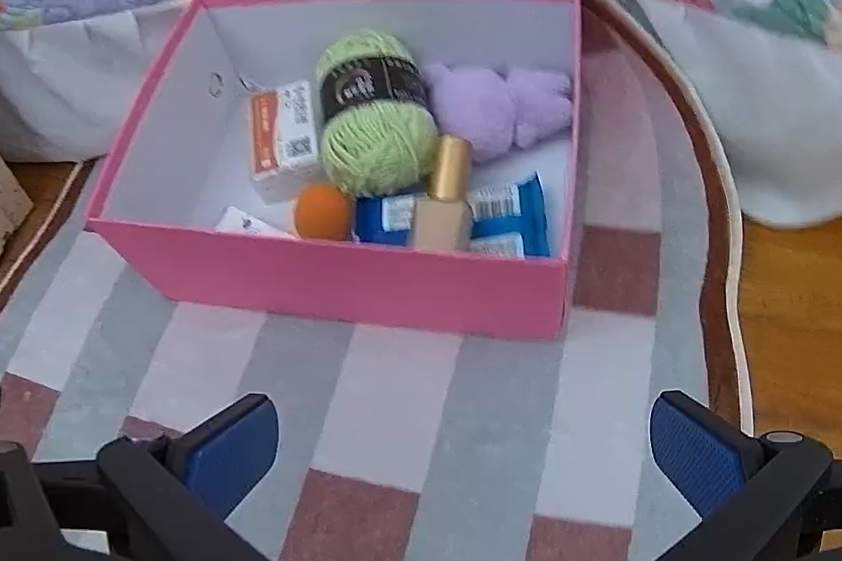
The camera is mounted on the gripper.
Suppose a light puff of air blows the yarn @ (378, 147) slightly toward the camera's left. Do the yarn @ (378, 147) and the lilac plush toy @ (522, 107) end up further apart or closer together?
further apart
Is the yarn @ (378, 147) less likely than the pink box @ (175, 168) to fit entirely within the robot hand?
no
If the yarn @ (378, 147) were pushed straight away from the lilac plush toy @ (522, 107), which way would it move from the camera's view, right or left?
left
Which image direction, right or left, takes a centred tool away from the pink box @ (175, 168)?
right
